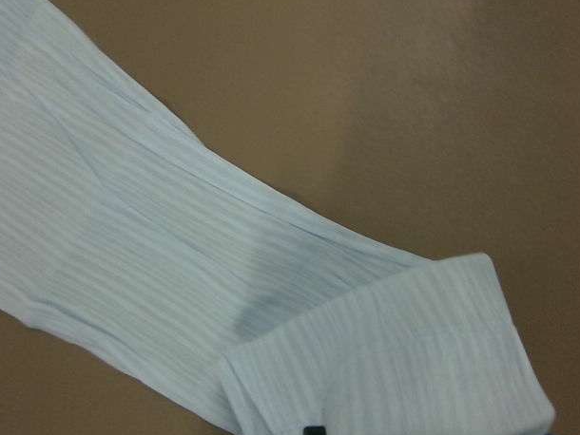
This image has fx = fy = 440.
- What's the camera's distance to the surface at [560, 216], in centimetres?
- About 20.8 centimetres.
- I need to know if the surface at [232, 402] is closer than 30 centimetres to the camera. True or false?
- True.
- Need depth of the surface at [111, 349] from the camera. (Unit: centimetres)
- About 23.0 centimetres.
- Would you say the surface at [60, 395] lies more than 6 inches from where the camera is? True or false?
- True.
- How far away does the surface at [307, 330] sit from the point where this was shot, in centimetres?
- About 21.2 centimetres.
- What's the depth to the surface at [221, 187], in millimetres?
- About 232 millimetres.
